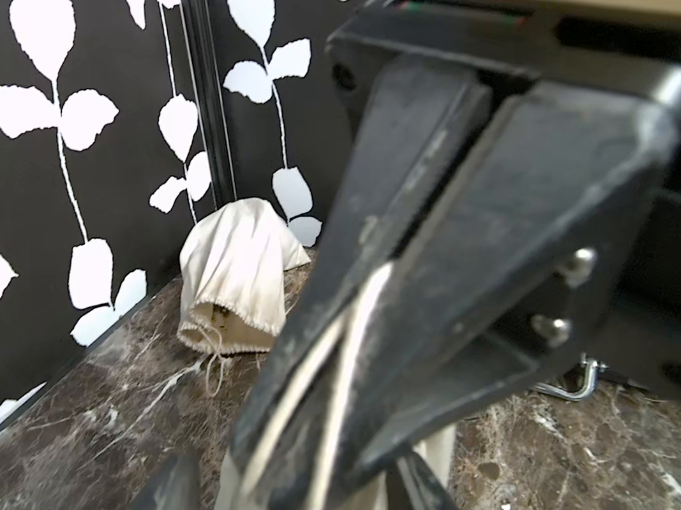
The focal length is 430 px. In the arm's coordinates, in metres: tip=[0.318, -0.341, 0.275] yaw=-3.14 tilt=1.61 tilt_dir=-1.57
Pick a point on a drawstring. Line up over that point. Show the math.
Drawstring: at (351, 366)
Where the gripper would land: below the picture
Gap right in the picture ~ 0.014 m
Gap up in the picture ~ -0.013 m (as if seen from straight overhead; perspective puts the point's pixel above the landing spot)
Picture right, in the arm's axes = (cos(yaw), sin(yaw)) = (cos(-3.14), sin(-3.14)) = (-1.000, -0.002)
Picture up, in the arm's axes = (-sin(yaw), cos(yaw)) = (0.002, -1.000)
Move = gap right * picture right + gap up * picture up = 0.014 * (-1.000, -0.002) + (-0.013) * (0.002, -1.000) = (-0.014, 0.013) m
Target = tip + move = (0.318, -0.341) + (-0.014, 0.013) = (0.304, -0.328) m
Distance to move = sqrt((-0.014)**2 + 0.013**2) = 0.019 m
Already lined up (within 0.02 m)? 0.019 < 0.02, so yes
